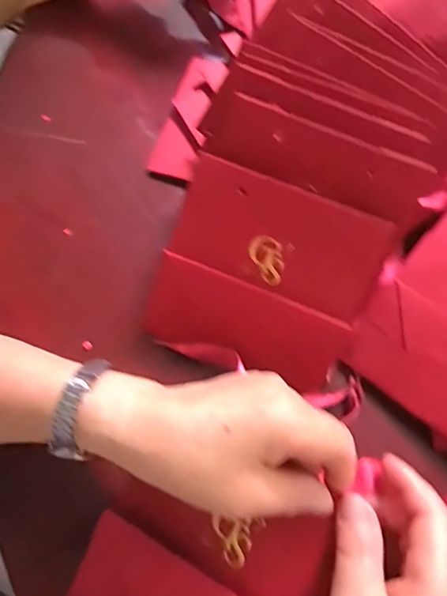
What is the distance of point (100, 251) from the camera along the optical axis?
38.5cm

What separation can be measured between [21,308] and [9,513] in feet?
0.52

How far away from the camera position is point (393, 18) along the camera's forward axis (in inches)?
13.56

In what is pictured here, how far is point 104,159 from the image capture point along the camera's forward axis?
42.4 cm

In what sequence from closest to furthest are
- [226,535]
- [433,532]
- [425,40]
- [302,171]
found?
[433,532] < [226,535] < [302,171] < [425,40]

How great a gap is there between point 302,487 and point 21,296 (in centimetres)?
25.8

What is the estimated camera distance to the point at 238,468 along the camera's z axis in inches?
8.36

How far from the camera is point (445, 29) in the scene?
1.126ft

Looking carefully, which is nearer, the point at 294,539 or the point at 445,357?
the point at 294,539

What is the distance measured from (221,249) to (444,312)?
17.0 centimetres

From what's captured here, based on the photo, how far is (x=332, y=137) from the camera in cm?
28.6

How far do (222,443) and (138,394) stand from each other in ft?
0.18

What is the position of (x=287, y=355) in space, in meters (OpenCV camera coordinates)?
(0.048, 0.042, 0.332)

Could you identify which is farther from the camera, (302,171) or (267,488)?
(302,171)

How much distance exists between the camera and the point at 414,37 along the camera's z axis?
34.0 centimetres

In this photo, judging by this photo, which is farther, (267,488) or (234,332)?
(234,332)

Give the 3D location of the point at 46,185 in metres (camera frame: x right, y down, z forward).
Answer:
(-0.158, -0.100, 0.399)

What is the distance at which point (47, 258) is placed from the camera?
0.38 meters

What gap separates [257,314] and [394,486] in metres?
0.14

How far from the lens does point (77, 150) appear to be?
42.6 centimetres

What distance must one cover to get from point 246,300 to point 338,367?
0.09m

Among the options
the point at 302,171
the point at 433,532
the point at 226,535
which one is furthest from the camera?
the point at 302,171

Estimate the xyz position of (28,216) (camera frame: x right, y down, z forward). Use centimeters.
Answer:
(-16.6, -6.9, 38.0)
